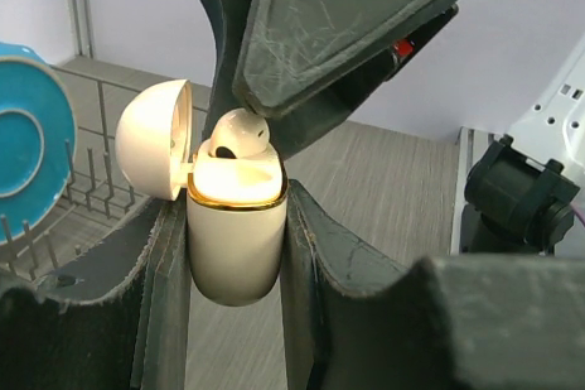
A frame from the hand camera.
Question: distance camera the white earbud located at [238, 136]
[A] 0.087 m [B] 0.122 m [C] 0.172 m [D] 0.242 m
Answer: B

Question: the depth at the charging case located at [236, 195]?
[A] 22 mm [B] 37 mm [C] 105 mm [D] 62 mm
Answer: C

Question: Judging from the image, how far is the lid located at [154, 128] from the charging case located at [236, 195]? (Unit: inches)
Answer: 0.9 in.

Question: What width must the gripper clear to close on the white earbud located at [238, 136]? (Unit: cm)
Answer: 1.4 cm.

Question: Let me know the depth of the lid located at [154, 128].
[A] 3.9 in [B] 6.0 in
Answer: A

